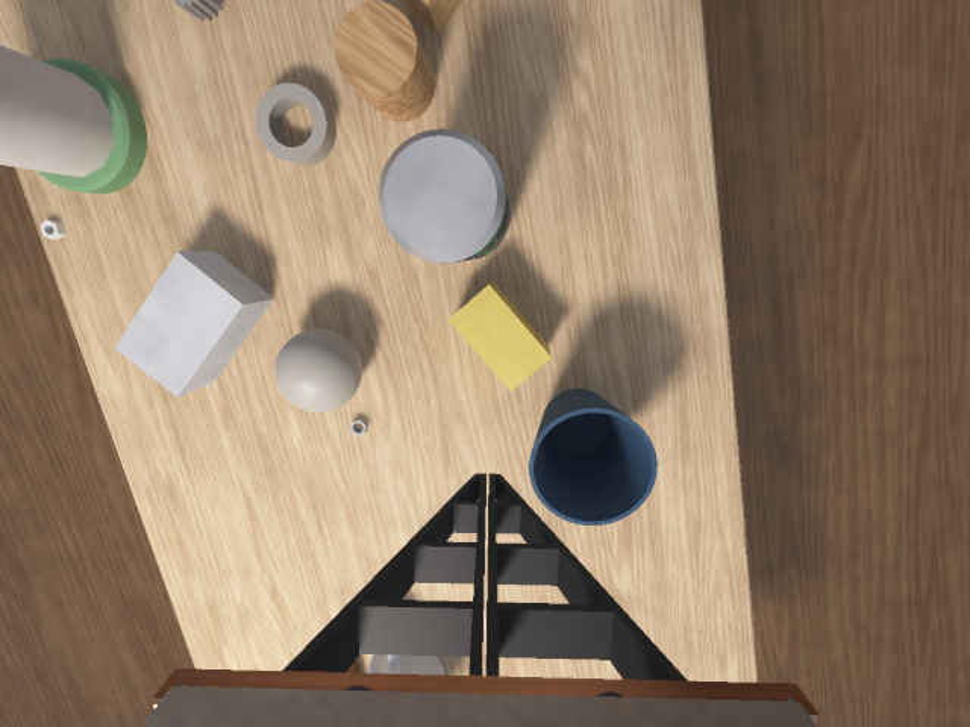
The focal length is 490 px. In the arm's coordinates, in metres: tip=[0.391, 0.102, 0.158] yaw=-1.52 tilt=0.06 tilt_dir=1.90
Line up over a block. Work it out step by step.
Block: pixel (500, 336)
Going straight down, the gripper lands at: (506, 358)
Error right in the picture ≈ -0.004 m
Error up in the picture ≈ 0.015 m
Picture right, in the arm's axes = (cos(yaw), sin(yaw)) = (cos(-1.52), sin(-1.52)) = (0.051, -0.999)
Picture up, in the arm's axes = (-sin(yaw), cos(yaw)) = (0.999, 0.051)
Move = error right · picture right + error up · picture up = -0.004 · (0.051, -0.999) + 0.015 · (0.999, 0.051) = (0.015, 0.005) m
Goal = tip + move = (0.391, 0.102) + (0.015, 0.005) = (0.406, 0.107) m
Length of the move = √(0.015² + 0.005²) = 0.016 m
Lined up before the move (within 0.02 m)? 0.016 < 0.02, so yes
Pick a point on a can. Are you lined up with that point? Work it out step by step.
Can: pixel (444, 197)
Going straight down, the gripper lands at: (506, 358)
Error right in the picture ≈ -0.032 m
Error up in the picture ≈ 0.100 m
Picture right, in the arm's axes = (cos(yaw), sin(yaw)) = (cos(-1.52), sin(-1.52)) = (0.051, -0.999)
Picture up, in the arm's axes = (-sin(yaw), cos(yaw)) = (0.999, 0.051)
Move = error right · picture right + error up · picture up = -0.032 · (0.051, -0.999) + 0.100 · (0.999, 0.051) = (0.098, 0.037) m
Goal = tip + move = (0.391, 0.102) + (0.098, 0.037) = (0.489, 0.139) m
Length of the move = √(0.098² + 0.037²) = 0.105 m
Lined up (within 0.02 m)? 0.105 ≥ 0.02, so no
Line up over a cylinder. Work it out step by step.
Cylinder: pixel (385, 61)
Going straight down, the gripper lands at: (506, 358)
Error right in the picture ≈ -0.076 m
Error up in the picture ≈ 0.182 m
Picture right, in the arm's axes = (cos(yaw), sin(yaw)) = (cos(-1.52), sin(-1.52)) = (0.051, -0.999)
Picture up, in the arm's axes = (-sin(yaw), cos(yaw)) = (0.999, 0.051)
Move = error right · picture right + error up · picture up = -0.076 · (0.051, -0.999) + 0.182 · (0.999, 0.051) = (0.178, 0.085) m
Goal = tip + move = (0.391, 0.102) + (0.178, 0.085) = (0.569, 0.187) m
Length of the move = √(0.178² + 0.085²) = 0.197 m
Lined up before the move (within 0.02 m)? 0.197 ≥ 0.02, so no
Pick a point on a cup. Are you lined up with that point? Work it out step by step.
Cup: pixel (590, 461)
Going straight down, the gripper lands at: (506, 358)
Error right in the picture ≈ 0.068 m
Error up in the picture ≈ -0.085 m
Picture right, in the arm's axes = (cos(yaw), sin(yaw)) = (cos(-1.52), sin(-1.52)) = (0.051, -0.999)
Picture up, in the arm's axes = (-sin(yaw), cos(yaw)) = (0.999, 0.051)
Move = error right · picture right + error up · picture up = 0.068 · (0.051, -0.999) + (-0.085) · (0.999, 0.051) = (-0.081, -0.072) m
Goal = tip + move = (0.391, 0.102) + (-0.081, -0.072) = (0.310, 0.030) m
Length of the move = √((-0.081)² + (-0.072)²) = 0.108 m
Lined up (within 0.02 m)? 0.108 ≥ 0.02, so no
